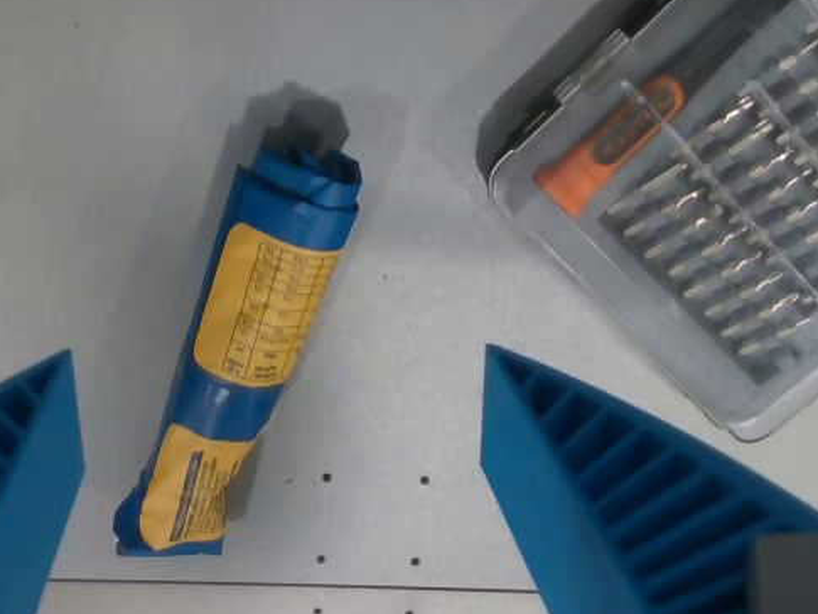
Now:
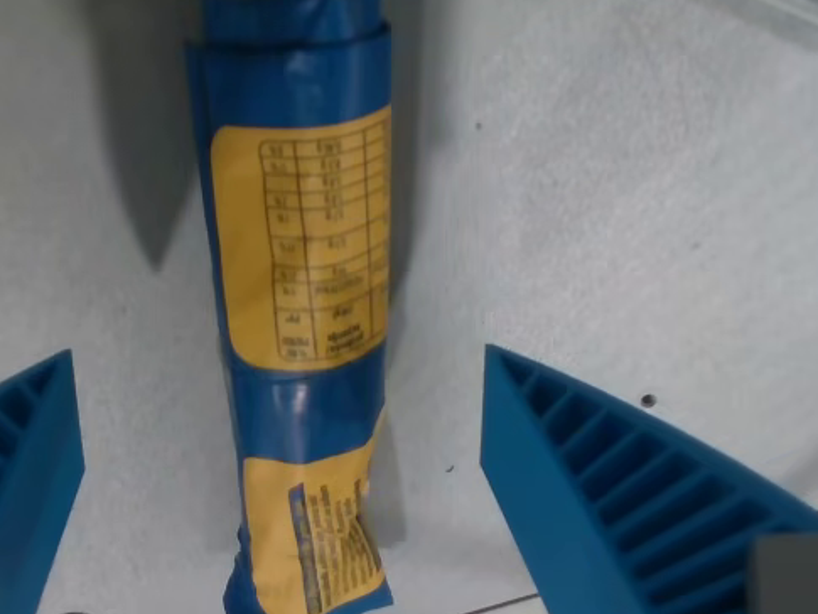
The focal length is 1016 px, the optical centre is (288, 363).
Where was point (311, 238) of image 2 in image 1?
[269, 306]
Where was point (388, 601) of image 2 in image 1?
[218, 552]
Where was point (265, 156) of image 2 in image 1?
[262, 250]
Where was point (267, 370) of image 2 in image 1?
[210, 373]
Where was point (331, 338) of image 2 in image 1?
[257, 368]
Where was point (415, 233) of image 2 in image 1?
[325, 324]
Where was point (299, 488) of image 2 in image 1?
[200, 453]
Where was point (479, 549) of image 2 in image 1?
[287, 541]
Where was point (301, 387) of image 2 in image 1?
[225, 391]
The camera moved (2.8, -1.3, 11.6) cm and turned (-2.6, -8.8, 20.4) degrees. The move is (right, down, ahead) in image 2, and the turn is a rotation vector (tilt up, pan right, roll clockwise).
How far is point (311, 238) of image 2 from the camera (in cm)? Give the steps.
Match in image 1: (269, 306)
Lens distortion: small
Corrected for the turn = (269, 306) rotated by (2.6, 8.8, -20.4) degrees = (396, 242)
Shift in x = 396 - 311 = 85 px
Pixels from centre = 396 - 288 = 108 px
Depth = (focal length * move right - pixels from centre * move ahead) / shift = (1016 * 2.8 - 108 * 11.6) / 85 = (2844.8 - 1252.8) / 85 = 1592 / 85 = 18.7 cm
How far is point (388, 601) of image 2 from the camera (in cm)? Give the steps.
Match in image 1: (218, 552)
Lens distortion: small
Corrected for the turn = (218, 552) rotated by (2.6, 8.8, -20.4) degrees = (433, 491)
Shift in y = 491 - 601 = -110 px
Pixels from centre = 491 - 363 = 128 px
Depth = (focal length * move down - pixels from centre * move ahead) / shift = (1016 * (-1.3) - 128 * 11.6) / (-110) = (-1320.8 - 1484.8) / (-110) = -2805.6 / (-110) = 25.5 cm
